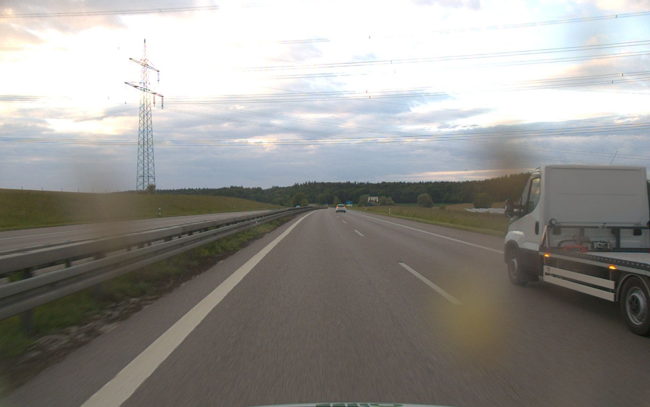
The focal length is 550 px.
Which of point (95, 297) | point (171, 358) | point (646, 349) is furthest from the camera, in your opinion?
point (95, 297)

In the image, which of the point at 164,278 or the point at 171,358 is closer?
the point at 171,358

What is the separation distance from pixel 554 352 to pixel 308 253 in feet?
37.0

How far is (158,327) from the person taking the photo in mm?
6578

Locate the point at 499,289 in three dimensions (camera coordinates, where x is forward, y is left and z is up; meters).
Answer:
(9.94, -3.07, -1.54)

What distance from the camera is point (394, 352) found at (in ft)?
18.4

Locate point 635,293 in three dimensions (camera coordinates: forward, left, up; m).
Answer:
(6.77, -3.79, -1.10)

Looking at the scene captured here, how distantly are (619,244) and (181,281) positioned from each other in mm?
7538

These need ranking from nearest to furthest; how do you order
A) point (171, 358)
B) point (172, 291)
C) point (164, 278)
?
point (171, 358), point (172, 291), point (164, 278)

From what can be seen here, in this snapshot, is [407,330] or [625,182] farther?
[625,182]

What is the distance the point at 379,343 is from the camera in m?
5.98

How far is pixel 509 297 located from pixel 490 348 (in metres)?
3.48

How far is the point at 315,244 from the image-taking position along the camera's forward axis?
20009mm

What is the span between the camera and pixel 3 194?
170ft

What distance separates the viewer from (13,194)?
54154mm

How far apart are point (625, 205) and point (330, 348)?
17.1 feet

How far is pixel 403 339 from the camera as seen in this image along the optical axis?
20.2 feet

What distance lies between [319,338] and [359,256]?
31.2 ft

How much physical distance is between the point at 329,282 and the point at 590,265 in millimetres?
4701

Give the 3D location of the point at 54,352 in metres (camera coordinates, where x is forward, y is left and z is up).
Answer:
(5.39, 2.72, -1.43)

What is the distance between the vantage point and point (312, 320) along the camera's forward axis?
709cm

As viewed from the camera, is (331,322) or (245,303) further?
(245,303)

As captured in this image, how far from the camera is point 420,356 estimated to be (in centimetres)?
547
